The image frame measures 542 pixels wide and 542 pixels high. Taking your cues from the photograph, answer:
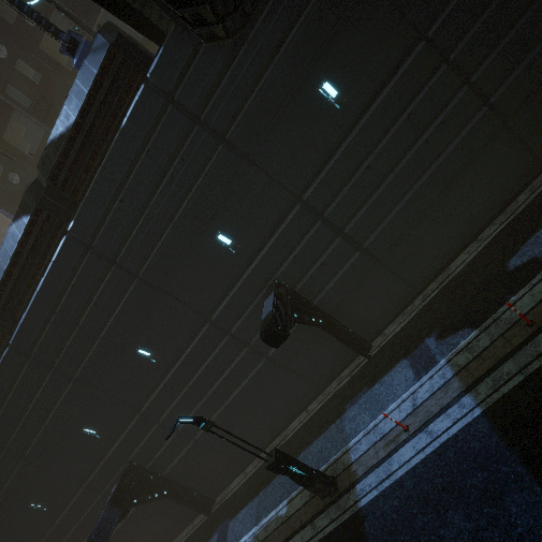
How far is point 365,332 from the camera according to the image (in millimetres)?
13931

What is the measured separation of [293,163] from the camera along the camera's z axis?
465 inches

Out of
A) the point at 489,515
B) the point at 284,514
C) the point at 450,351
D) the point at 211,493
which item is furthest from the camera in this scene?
the point at 211,493

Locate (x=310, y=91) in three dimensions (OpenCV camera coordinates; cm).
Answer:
(129, -559, 1101)

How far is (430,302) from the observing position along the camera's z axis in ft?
39.9

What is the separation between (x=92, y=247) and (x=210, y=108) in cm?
669

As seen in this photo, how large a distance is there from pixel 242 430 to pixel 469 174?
14.5 metres

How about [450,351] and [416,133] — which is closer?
[450,351]

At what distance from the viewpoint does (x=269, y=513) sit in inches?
506

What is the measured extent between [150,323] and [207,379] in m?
3.39

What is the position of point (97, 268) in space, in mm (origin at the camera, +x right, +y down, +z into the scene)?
(-6429, -37, 13382)

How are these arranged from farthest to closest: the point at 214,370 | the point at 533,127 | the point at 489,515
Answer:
the point at 214,370, the point at 533,127, the point at 489,515

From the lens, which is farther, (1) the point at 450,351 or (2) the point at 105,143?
(2) the point at 105,143

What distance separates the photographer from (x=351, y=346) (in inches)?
517

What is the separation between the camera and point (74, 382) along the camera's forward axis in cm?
1542

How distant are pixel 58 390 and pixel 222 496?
9455 mm

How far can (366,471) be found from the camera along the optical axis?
991 cm

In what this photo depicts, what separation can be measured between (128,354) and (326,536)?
1025 centimetres

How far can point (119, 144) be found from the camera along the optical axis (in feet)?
38.6

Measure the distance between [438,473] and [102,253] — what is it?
12992 mm

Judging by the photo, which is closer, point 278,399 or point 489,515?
point 489,515

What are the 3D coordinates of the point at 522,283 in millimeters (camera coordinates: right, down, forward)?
(7074, 369, 9134)

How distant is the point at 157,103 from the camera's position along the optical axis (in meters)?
11.3
